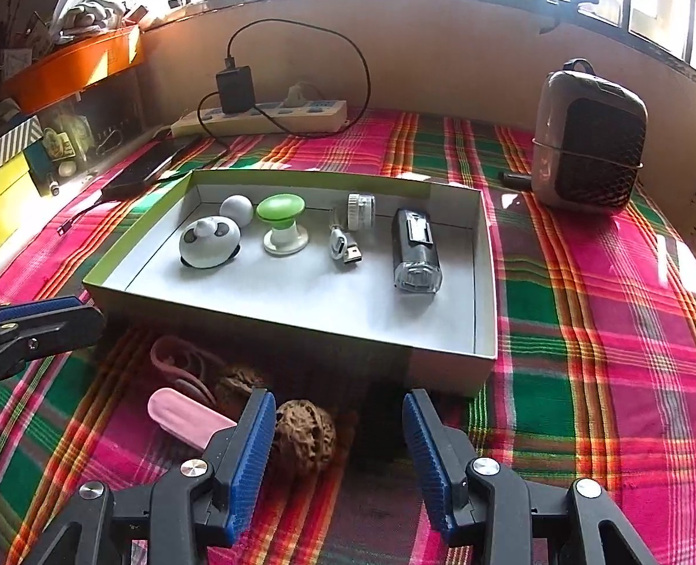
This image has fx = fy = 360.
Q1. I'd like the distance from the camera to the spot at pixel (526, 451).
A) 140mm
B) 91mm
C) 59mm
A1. A

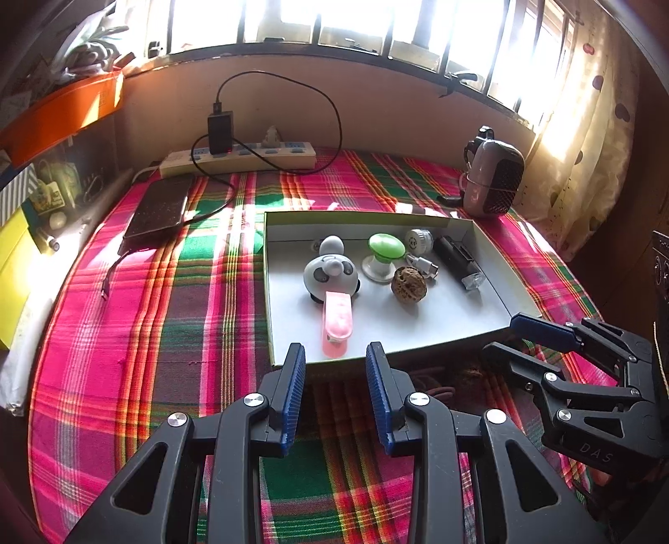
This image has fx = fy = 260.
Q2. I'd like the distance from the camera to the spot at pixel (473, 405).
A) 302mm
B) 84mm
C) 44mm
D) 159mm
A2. D

